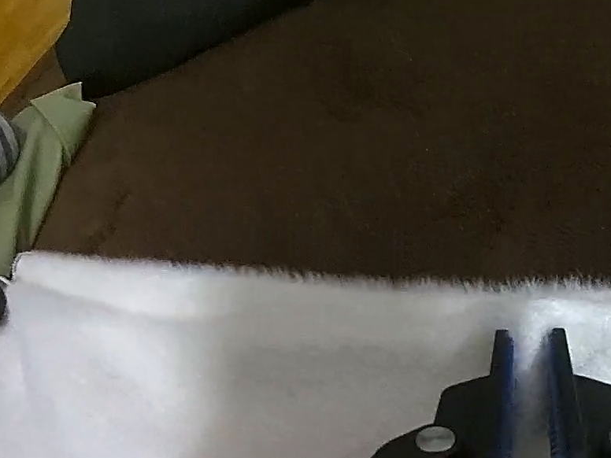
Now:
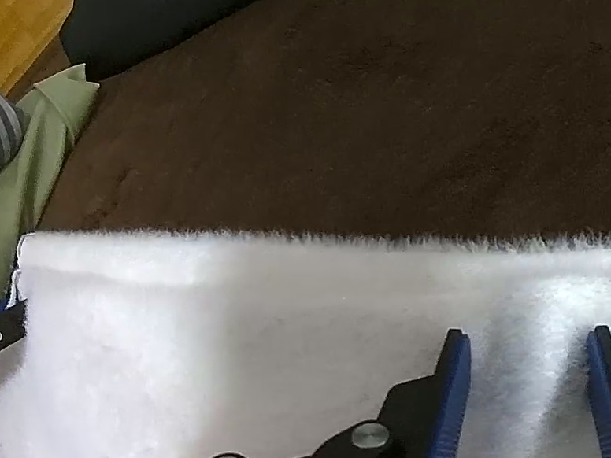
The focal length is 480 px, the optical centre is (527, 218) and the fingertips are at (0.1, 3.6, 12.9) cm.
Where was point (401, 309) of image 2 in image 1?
[403, 341]
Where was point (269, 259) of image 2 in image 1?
[274, 295]
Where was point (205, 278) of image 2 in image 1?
[210, 310]
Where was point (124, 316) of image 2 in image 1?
[128, 345]
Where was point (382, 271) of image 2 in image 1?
[382, 307]
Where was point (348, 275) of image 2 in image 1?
[351, 311]
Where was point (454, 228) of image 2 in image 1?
[450, 267]
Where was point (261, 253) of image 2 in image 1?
[265, 289]
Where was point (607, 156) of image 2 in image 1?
[598, 196]
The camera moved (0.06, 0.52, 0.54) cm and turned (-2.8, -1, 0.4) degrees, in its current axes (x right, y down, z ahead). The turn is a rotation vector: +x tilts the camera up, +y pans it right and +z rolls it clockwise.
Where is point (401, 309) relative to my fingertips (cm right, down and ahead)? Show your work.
Same point in image 1: (403, 341)
Lens distortion: too large to triangulate
Depth ≈ 13.6 cm
Right of the camera ≈ -3.7 cm
Down from the camera ≈ 2.7 cm
Offset = (right, down, depth) − fingertips = (-3.7, 2.7, 13.6) − (0.1, 3.6, 12.9) = (-3.8, -0.9, 0.7) cm
Would the fingertips close on that exact spot? maybe
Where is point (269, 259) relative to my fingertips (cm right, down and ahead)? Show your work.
Same point in image 1: (274, 295)
Lens distortion: too large to triangulate
Depth ≈ 14.0 cm
Right of the camera ≈ -8.4 cm
Down from the camera ≈ 1.3 cm
Offset = (right, down, depth) − fingertips = (-8.4, 1.3, 14.0) − (0.1, 3.6, 12.9) = (-8.5, -2.3, 1.1) cm
Would the fingertips close on that exact spot? no
